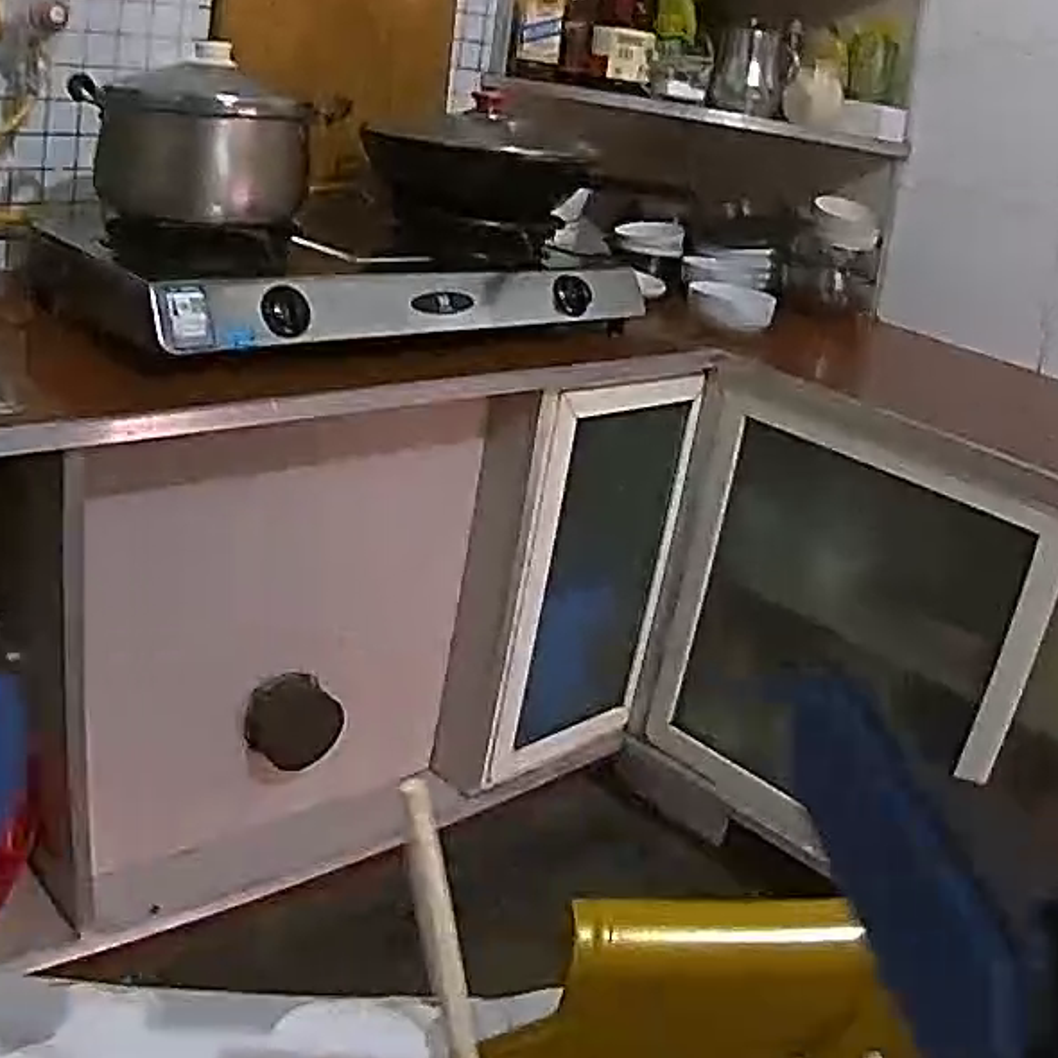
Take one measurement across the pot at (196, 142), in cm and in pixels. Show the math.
True size ≈ 23.2 cm
Opposite edges: (99, 133), (309, 133)
Size in pixels = 309 - 99 = 210 px
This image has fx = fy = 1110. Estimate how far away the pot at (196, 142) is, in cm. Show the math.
Depth = focal length × true size / size in pixels = 1110 × 23.2 / 210 = 122.6 cm
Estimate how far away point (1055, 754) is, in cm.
115.1
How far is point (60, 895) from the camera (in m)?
1.140
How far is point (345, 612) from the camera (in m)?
1.286
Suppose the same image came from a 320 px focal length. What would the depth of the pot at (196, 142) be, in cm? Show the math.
Depth = focal length × true size / size in pixels = 320 × 23.2 / 210 = 35.4 cm
